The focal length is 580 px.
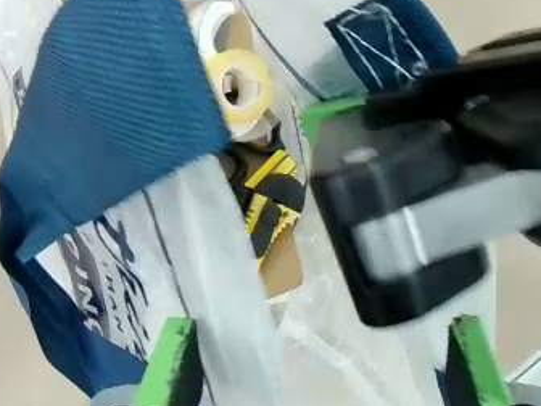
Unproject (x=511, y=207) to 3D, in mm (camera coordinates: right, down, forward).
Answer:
(38, 1, 88)

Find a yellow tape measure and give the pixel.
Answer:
(242, 81)

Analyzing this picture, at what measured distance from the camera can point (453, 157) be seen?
0.092 metres

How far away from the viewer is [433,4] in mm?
439

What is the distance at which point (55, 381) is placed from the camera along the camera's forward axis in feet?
1.222

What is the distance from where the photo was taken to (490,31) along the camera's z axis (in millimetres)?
463

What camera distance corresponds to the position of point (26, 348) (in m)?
0.364

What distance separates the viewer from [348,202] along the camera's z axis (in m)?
0.090

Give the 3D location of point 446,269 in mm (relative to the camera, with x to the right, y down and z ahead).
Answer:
(29, 11, 93)

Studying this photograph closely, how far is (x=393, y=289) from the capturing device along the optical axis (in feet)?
0.302

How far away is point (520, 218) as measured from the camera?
0.088 meters
